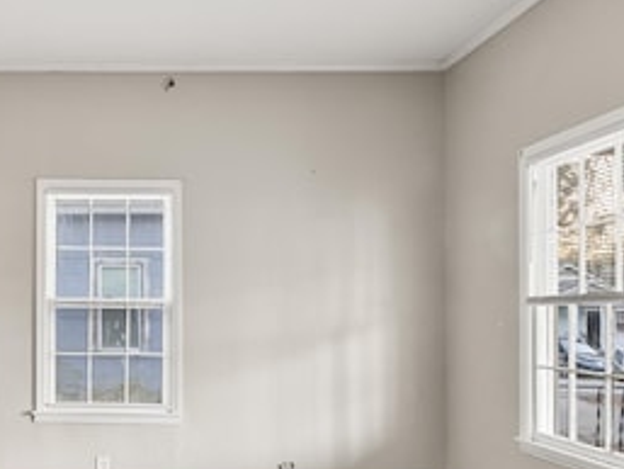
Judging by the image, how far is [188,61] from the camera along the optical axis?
190 inches

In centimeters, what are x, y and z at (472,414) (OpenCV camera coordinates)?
(98, 115, 475)

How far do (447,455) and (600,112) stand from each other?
2430mm

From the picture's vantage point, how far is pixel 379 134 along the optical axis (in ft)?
17.0

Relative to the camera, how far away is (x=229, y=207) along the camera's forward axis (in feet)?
16.1

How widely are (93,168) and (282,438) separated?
7.27 feet

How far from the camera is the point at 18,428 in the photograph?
14.5 ft

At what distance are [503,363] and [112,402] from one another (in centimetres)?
244

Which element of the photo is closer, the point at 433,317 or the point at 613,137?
the point at 613,137

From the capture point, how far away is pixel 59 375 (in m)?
4.57

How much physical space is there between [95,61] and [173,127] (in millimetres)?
660

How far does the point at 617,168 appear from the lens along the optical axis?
367 cm

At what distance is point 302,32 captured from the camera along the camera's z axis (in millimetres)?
4508

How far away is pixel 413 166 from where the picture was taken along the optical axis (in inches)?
205

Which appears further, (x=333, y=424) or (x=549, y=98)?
(x=333, y=424)

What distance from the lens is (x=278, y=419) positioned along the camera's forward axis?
4789 millimetres

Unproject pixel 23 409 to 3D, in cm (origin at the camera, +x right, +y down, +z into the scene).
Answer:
(-191, 116, 443)

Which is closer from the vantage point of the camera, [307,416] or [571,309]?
[571,309]

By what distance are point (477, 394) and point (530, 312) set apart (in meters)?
0.76

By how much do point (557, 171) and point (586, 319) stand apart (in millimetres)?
820

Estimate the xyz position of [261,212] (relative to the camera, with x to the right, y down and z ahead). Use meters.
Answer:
(-0.37, -0.14, 4.94)
